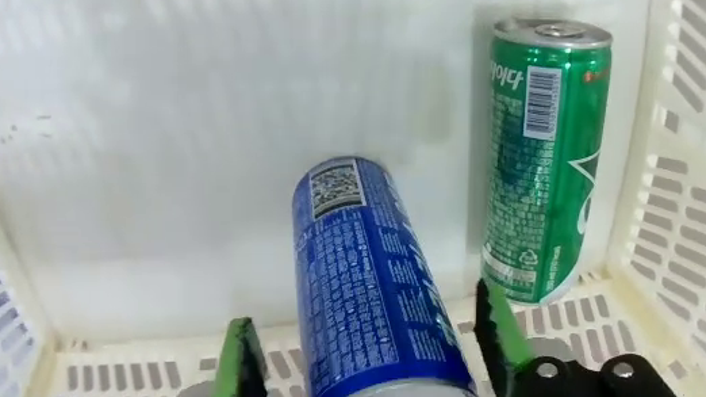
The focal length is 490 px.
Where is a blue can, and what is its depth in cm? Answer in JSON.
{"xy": [375, 313], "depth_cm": 14.3}
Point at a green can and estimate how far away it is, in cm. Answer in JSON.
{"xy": [544, 157], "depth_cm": 19.1}
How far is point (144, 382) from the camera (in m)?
0.234
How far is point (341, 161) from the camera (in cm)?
22.1
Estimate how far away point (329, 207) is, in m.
0.193
